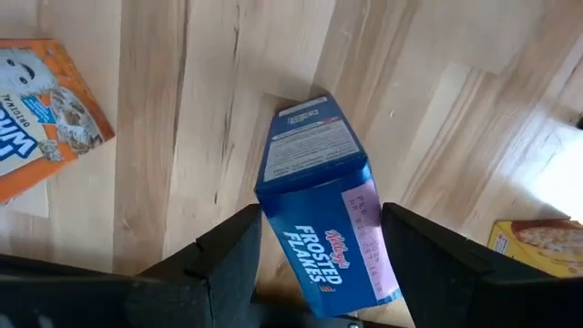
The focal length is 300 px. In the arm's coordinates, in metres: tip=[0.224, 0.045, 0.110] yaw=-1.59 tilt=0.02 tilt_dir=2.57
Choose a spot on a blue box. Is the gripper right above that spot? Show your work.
Blue box: at (315, 164)
Spot straight below the gripper: (325, 214)
Error right in the picture ~ -0.004 m
Error up in the picture ~ 0.020 m
Picture right, in the arm's axes = (cos(yaw), sin(yaw)) = (cos(-1.59), sin(-1.59)) = (-0.019, -1.000)
Picture up, in the arm's axes = (-sin(yaw), cos(yaw)) = (1.000, -0.019)
Move = error right * picture right + error up * picture up = -0.004 * (-0.019, -1.000) + 0.020 * (1.000, -0.019) = (0.020, 0.004) m
Target = tip + move = (0.224, 0.045) + (0.020, 0.004) = (0.244, 0.049) m
Length of the move = sqrt(0.020**2 + 0.004**2) = 0.02040 m
Lined up (within 0.02 m)? 0.02040 >= 0.02, so no
